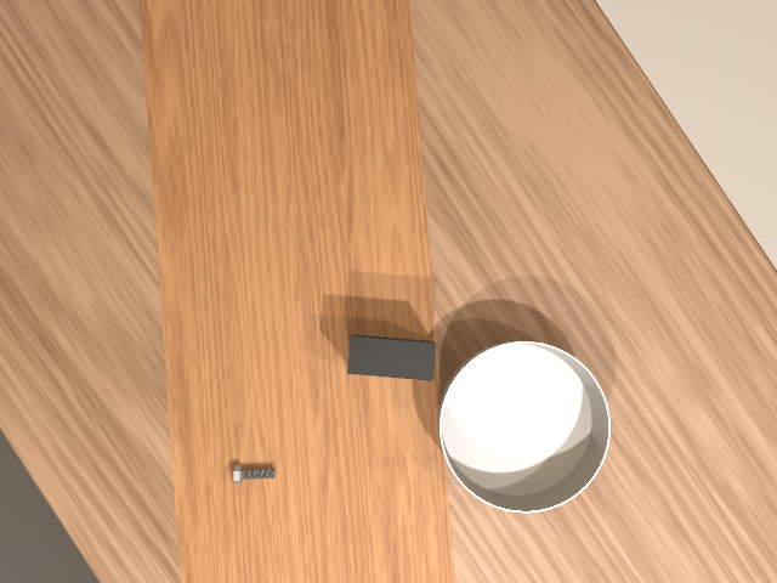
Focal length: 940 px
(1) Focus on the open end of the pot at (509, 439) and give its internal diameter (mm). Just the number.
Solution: 121
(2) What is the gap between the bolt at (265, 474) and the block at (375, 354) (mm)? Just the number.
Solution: 96
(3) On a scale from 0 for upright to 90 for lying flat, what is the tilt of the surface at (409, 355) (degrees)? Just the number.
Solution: 90
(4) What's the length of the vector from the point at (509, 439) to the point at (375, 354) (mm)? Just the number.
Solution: 131
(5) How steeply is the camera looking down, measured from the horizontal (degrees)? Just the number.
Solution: 89
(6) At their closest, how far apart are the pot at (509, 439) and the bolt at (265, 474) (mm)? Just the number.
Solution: 129
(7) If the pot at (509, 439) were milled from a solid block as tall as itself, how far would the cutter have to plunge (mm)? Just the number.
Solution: 46
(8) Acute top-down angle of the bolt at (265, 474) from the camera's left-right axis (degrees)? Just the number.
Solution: 2
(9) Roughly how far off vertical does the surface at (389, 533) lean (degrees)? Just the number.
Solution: 90
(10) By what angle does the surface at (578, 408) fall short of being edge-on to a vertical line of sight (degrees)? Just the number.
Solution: 90
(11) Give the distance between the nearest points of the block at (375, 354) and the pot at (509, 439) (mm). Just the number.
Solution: 12
